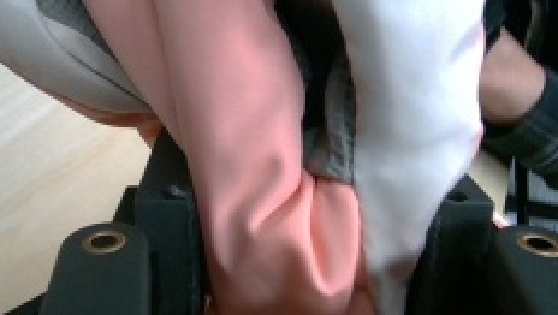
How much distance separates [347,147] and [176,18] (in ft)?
0.097

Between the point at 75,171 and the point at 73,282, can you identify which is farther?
the point at 75,171

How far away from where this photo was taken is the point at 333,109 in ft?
0.242

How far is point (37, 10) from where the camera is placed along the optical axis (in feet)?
0.243

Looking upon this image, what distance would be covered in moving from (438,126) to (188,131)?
0.034 metres

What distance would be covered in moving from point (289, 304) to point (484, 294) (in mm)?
28

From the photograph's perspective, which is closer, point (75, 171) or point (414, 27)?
point (414, 27)

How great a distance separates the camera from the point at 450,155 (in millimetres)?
74

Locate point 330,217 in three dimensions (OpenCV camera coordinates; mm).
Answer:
(7, 8, 75)

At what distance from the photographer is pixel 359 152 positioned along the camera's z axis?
73 mm

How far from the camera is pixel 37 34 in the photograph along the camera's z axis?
7.5cm

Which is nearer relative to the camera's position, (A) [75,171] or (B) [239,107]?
(B) [239,107]

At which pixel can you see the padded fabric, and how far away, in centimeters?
(280,198), 7.4 centimeters

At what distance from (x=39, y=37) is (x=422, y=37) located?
55 millimetres

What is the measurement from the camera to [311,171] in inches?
3.00

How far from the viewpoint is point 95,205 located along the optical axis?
24.8 cm

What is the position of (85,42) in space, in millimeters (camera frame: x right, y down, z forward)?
(-30, -18, 79)

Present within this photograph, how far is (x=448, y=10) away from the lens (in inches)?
2.55
